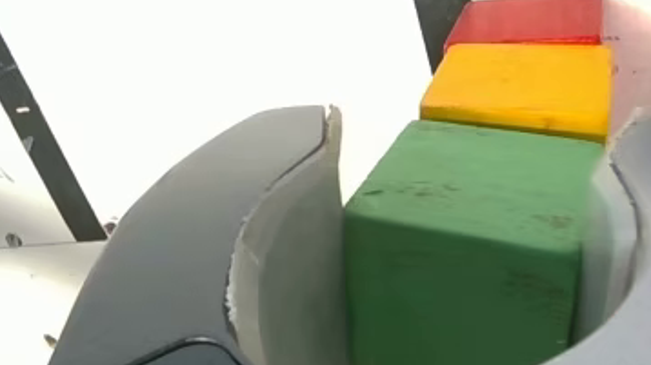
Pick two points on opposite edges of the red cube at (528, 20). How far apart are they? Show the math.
Physical size ≈ 4.0 cm
Edges: (458, 23), (605, 17)
Size in the image = √((605 − 458)² + (23 − 17)²) = 147 px
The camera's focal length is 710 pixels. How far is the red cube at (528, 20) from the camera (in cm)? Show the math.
Depth = focal length × physical size / size in the image = 710 × 4.0 / 147 = 19.3 cm
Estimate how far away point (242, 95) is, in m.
0.265
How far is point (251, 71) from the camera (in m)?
0.258
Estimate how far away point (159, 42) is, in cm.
26.4
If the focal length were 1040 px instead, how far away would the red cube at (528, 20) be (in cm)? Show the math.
Depth = focal length × physical size / size in the image = 1040 × 4.0 / 147 = 28.3 cm
